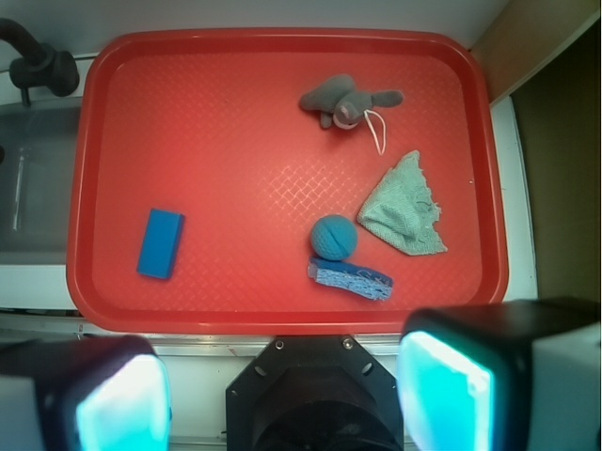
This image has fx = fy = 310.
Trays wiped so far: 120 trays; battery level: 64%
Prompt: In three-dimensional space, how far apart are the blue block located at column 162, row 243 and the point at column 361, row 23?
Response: About 30.4 centimeters.

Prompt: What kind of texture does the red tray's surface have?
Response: A raised crosshatch texture

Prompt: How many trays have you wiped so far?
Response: I have wiped 120 trays so far.

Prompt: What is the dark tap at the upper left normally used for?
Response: It is normally used to run water into the sink.

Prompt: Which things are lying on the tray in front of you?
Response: Grey plush toy, green cloth, blue ball, blue sponge, blue block

